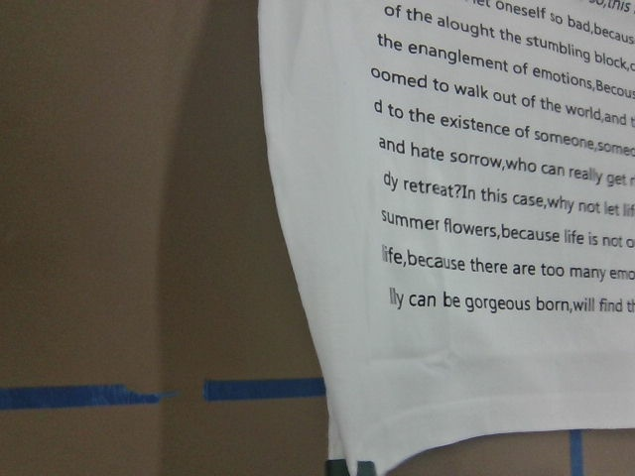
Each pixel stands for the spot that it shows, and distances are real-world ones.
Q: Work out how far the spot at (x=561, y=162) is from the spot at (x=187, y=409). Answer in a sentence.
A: The vector from the spot at (x=561, y=162) to the spot at (x=187, y=409) has a length of 262 mm.
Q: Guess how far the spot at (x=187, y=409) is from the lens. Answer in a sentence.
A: The camera sees the spot at (x=187, y=409) at a depth of 227 mm.
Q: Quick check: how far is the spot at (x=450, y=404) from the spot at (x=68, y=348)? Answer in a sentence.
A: The spot at (x=450, y=404) and the spot at (x=68, y=348) sit about 201 mm from each other.
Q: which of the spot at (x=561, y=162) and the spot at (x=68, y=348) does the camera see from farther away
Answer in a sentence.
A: Between the spot at (x=561, y=162) and the spot at (x=68, y=348), the more distant from the lens is the spot at (x=561, y=162).
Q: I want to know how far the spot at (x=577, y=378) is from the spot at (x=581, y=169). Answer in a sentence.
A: distance from the spot at (x=577, y=378) to the spot at (x=581, y=169) is roughly 132 mm
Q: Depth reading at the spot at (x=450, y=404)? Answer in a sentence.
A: Along the camera's viewing axis, the spot at (x=450, y=404) is 259 mm out.
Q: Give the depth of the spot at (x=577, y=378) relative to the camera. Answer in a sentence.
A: The spot at (x=577, y=378) appears at a camera distance of 284 mm.
